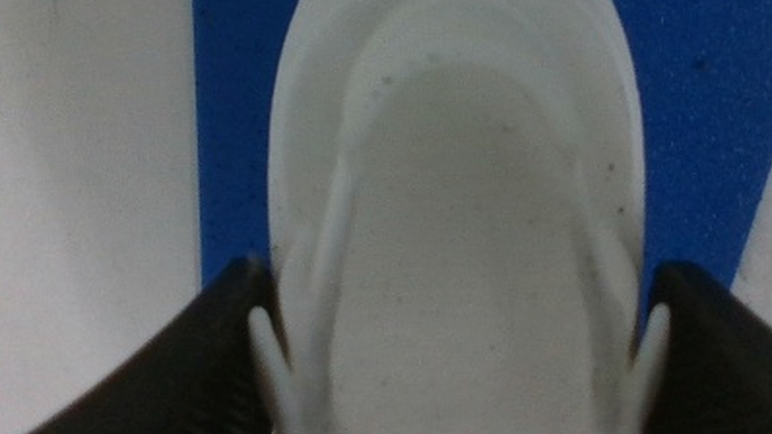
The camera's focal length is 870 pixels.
Q1. Work out how far the gripper fingertips are from the white sole at (454,167). (Unit: meters) Answer in JSON.
A1. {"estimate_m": 0.029}

